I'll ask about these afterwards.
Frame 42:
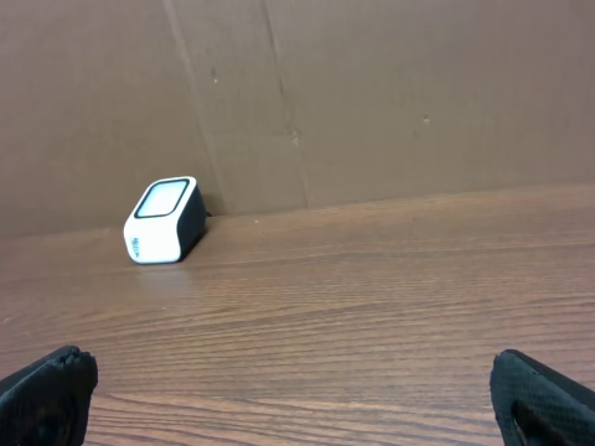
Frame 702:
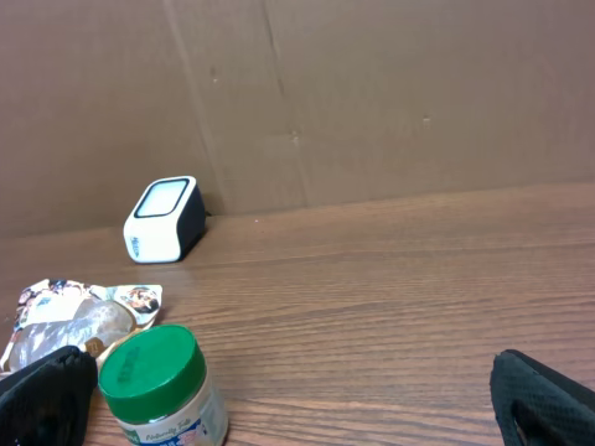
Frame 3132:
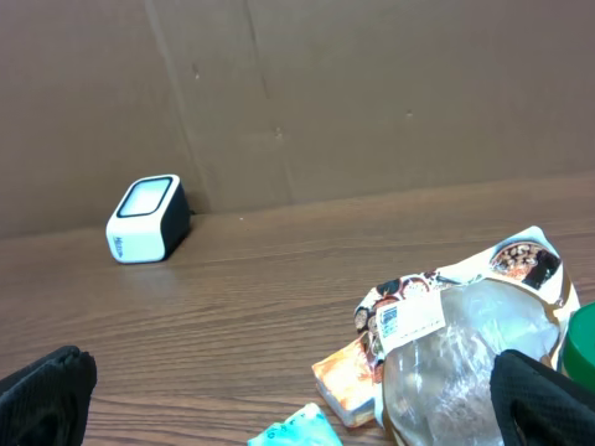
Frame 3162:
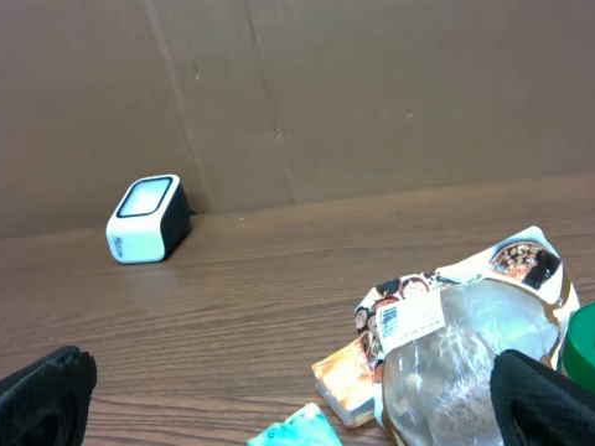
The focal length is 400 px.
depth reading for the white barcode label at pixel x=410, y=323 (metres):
0.261
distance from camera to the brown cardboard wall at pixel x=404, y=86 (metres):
0.542
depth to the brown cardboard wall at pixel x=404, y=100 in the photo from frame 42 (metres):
0.554
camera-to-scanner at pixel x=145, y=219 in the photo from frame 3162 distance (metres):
0.554
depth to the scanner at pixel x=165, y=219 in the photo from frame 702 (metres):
0.563
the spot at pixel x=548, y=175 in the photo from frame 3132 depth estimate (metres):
0.552
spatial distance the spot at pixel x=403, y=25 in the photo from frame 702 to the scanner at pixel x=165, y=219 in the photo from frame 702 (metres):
0.410
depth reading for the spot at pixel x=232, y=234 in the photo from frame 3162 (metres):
0.597
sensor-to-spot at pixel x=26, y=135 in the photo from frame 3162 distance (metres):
0.702
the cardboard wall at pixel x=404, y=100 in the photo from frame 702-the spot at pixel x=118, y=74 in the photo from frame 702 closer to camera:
cardboard wall at pixel x=404, y=100 in the photo from frame 702
